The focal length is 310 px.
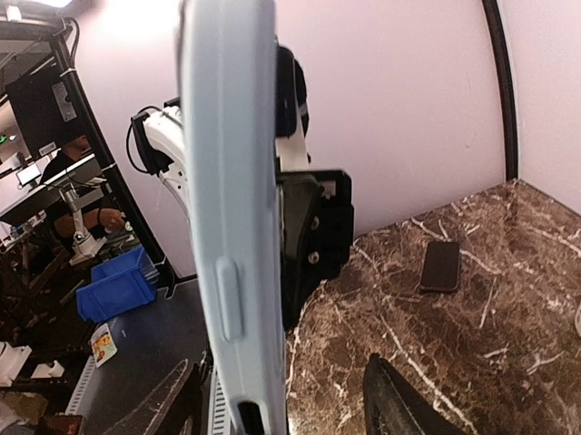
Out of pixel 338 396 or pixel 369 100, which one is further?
pixel 369 100

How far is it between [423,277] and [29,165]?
4.452 m

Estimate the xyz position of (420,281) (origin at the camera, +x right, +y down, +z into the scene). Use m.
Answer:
(0.256, 0.116, 0.528)

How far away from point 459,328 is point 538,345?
13.4cm

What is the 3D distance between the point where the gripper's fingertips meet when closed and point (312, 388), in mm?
388

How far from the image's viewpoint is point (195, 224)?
1.86 inches

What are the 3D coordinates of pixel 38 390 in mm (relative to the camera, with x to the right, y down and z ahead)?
(-622, 440, 540)

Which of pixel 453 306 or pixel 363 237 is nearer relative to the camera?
pixel 453 306

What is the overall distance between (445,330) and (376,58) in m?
0.563

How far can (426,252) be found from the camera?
59.8cm

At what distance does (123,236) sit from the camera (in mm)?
1197

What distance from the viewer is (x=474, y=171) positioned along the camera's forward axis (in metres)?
0.737

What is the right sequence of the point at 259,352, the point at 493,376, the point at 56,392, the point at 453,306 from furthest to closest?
the point at 56,392 > the point at 453,306 > the point at 493,376 > the point at 259,352

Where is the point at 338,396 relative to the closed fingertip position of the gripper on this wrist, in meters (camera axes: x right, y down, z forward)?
(0.081, 0.205, 0.300)

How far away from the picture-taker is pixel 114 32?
1.745 ft

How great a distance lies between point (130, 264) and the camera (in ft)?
2.673

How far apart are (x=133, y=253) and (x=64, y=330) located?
2275mm

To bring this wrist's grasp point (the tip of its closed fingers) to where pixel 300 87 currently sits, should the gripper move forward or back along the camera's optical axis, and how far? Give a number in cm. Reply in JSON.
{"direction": "forward", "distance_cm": 6.7}

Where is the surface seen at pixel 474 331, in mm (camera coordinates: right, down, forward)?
(297, 175, 396)

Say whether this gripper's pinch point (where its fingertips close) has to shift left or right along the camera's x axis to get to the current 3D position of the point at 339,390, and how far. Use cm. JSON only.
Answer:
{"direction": "right", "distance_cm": 8.4}

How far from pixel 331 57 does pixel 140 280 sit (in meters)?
0.700

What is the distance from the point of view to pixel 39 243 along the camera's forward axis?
302.0 centimetres

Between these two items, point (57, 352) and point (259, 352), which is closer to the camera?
point (259, 352)

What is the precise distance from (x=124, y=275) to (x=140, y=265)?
0.166ft

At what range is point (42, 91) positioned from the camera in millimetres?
605

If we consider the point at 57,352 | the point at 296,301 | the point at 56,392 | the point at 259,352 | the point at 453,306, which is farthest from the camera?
the point at 57,352

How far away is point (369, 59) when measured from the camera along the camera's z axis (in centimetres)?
60.6
